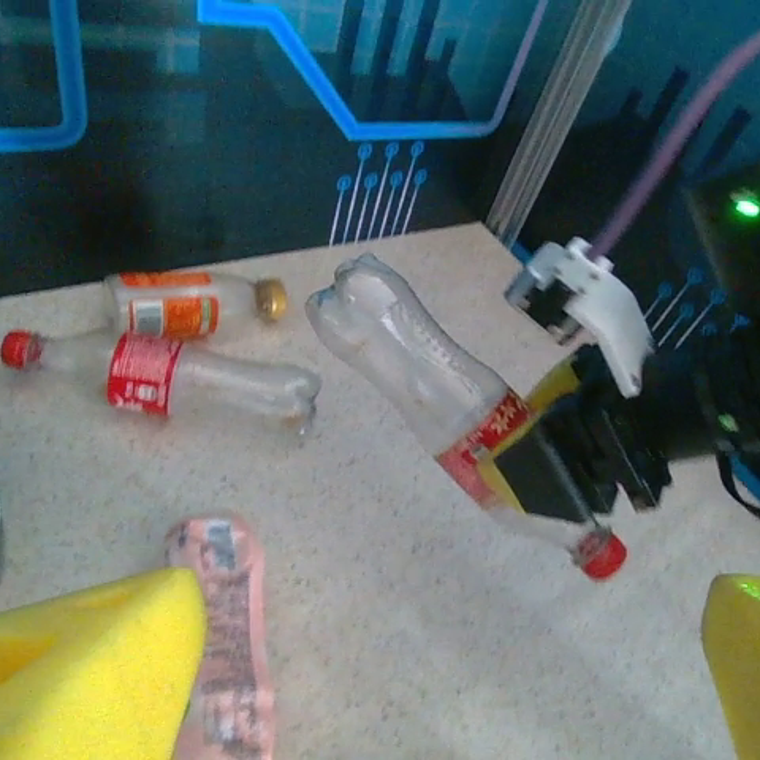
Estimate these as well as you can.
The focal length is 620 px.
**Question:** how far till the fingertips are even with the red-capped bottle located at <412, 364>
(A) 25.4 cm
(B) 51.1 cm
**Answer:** A

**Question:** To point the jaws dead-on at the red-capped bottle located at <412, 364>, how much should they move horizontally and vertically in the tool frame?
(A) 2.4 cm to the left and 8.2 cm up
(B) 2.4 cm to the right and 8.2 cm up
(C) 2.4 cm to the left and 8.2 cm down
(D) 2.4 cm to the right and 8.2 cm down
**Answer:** C

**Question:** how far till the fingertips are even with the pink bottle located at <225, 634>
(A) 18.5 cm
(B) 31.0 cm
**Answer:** A

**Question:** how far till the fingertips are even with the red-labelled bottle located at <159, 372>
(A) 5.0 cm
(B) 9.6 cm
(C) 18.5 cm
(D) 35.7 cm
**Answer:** D

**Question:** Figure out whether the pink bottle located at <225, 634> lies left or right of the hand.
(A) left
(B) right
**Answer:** A

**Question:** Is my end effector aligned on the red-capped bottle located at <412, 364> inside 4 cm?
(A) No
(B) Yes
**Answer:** A

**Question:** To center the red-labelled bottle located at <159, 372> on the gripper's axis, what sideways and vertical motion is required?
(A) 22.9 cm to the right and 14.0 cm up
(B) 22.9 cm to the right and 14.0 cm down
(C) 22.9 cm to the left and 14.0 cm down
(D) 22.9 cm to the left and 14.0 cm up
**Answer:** C

